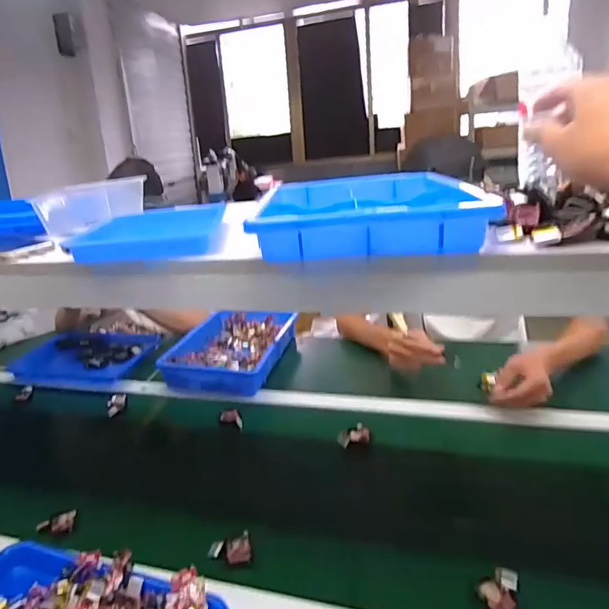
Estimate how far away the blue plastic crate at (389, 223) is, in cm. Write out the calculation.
Endpoints: (243, 225), (505, 212)
Real span ≈ 30.4 cm
Span in pixels = √((505 − 243)² + (225 − 212)²) = 262 px
Focal length ≈ 460 px
Depth = focal length × real span / span in pixels = 460 × 30.4 / 262 = 53.4 cm
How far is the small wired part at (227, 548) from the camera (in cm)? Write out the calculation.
Endpoints: (207, 552), (253, 552)
Real span ≈ 6.1 cm
Span in pixels = 253 − 207 = 46 px
Depth = focal length × real span / span in pixels = 460 × 6.1 / 46 = 61.0 cm
